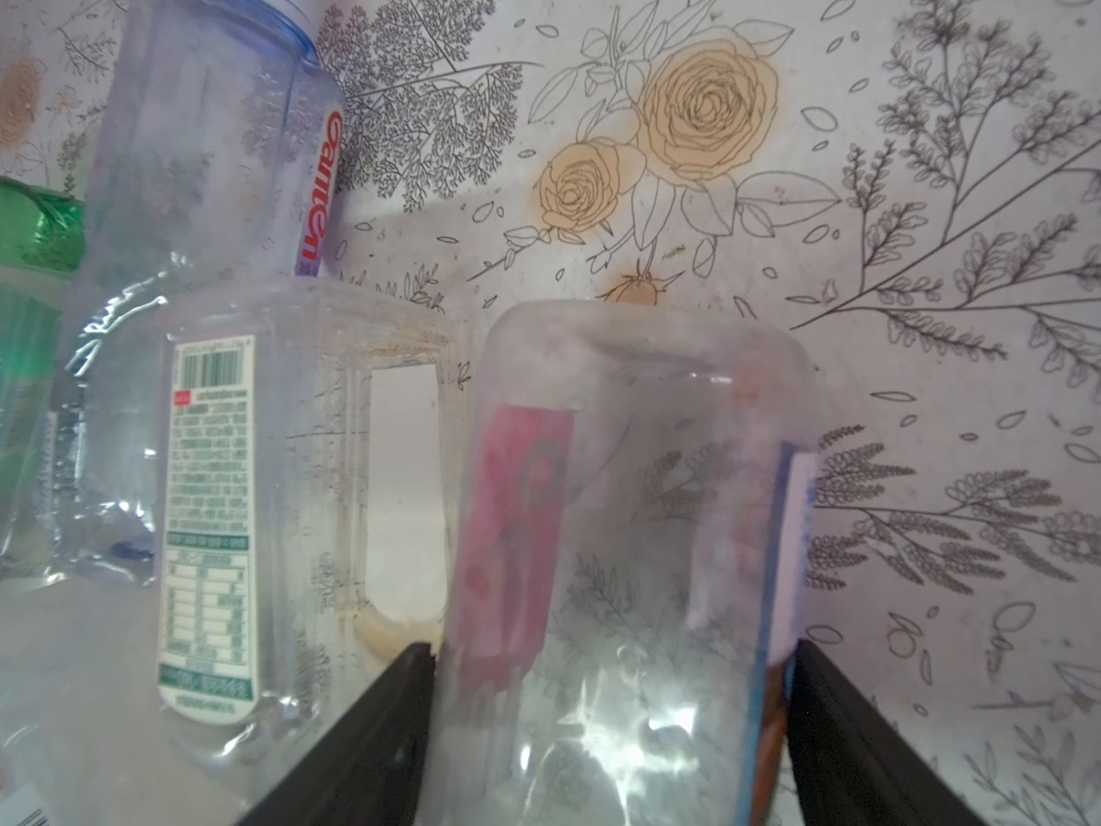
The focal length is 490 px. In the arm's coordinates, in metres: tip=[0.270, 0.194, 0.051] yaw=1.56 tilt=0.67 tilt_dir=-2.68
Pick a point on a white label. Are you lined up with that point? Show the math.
White label: at (210, 500)
Spot straight below the gripper: (656, 610)
Gap right in the picture ≈ -0.081 m
Gap up in the picture ≈ 0.031 m
Picture right, in the arm's axes = (cos(yaw), sin(yaw)) = (cos(1.56), sin(1.56)) = (0.011, 1.000)
Picture up, in the arm's axes = (-sin(yaw), cos(yaw)) = (-1.000, 0.011)
Move = gap right * picture right + gap up * picture up = -0.081 * (0.011, 1.000) + 0.031 * (-1.000, 0.011) = (-0.032, -0.081) m
New position = tip + move = (0.270, 0.194) + (-0.032, -0.081) = (0.238, 0.113) m
Distance to move = sqrt((-0.032)^2 + (-0.081)^2) = 0.087 m
Lined up (within 0.02 m)? 0.087 >= 0.02, so no
